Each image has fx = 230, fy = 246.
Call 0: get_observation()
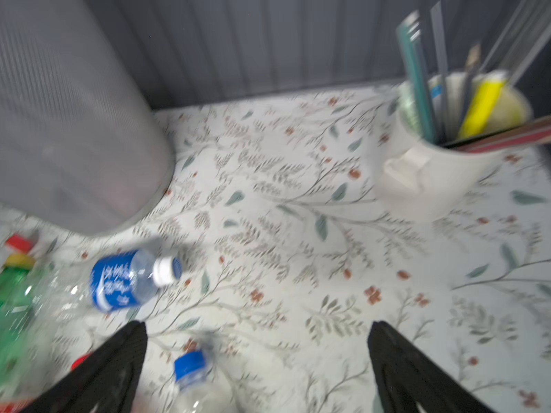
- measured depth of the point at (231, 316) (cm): 26.7
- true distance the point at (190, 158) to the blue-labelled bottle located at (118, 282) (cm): 22.0
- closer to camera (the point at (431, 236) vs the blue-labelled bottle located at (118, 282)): blue-labelled bottle located at (118, 282)
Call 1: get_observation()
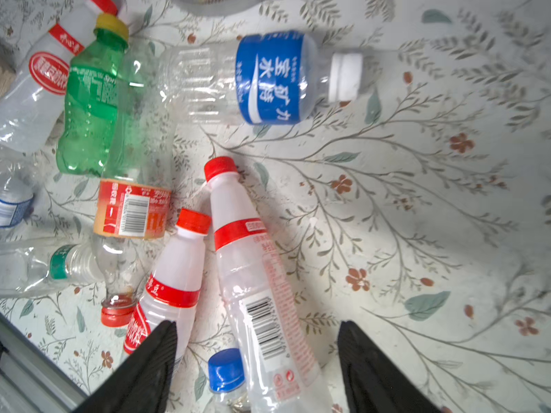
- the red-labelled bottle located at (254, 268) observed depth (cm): 16.9
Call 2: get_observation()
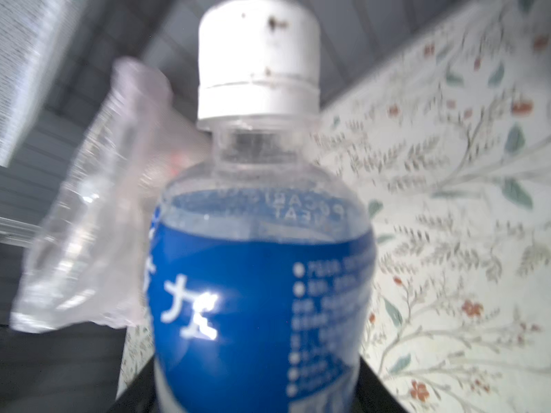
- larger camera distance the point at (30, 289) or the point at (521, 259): point at (521, 259)
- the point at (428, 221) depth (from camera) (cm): 28.0
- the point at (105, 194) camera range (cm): 15.3
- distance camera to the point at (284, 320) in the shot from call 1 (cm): 16.4
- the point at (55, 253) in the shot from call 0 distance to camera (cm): 34.1
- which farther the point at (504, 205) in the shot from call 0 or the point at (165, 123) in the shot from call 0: point at (165, 123) in the shot from call 0
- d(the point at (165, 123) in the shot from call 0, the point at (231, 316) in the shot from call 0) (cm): 37.1
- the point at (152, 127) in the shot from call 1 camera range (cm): 20.9
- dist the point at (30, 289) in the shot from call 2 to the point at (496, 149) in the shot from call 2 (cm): 44.4
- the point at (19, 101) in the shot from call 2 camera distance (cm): 22.6
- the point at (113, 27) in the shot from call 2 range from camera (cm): 29.7
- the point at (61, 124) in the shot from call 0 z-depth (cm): 21.2
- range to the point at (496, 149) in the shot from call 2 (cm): 26.4
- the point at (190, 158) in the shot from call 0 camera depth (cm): 39.2
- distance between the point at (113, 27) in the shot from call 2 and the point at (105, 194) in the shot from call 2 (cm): 28.5
